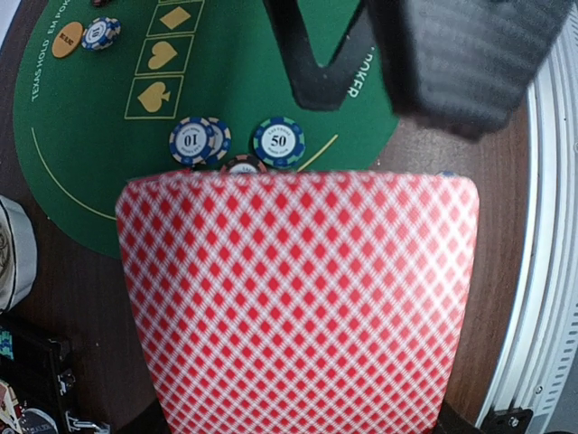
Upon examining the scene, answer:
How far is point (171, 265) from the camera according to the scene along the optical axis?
48mm

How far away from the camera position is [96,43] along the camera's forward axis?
0.225 meters

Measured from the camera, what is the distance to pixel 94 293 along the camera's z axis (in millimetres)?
252

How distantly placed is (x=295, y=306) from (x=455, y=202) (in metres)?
0.032

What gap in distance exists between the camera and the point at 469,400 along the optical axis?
0.805ft

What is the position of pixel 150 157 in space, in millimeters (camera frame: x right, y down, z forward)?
(-130, -61, 244)

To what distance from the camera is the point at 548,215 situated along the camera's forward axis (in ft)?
0.772

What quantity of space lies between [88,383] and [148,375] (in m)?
0.094

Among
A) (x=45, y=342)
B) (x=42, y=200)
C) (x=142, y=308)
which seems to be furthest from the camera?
(x=42, y=200)

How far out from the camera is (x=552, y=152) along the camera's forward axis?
233mm

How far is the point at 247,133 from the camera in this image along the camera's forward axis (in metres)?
0.241

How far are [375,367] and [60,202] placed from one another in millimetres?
329

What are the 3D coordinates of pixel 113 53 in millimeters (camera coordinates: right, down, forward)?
(-191, -180, 242)

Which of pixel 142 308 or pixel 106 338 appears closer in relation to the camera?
pixel 142 308

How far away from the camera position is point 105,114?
0.244 meters

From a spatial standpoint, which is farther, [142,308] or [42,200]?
[42,200]

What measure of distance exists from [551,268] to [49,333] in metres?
0.549

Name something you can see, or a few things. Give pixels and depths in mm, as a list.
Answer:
- orange button [67, 40]: 240 mm
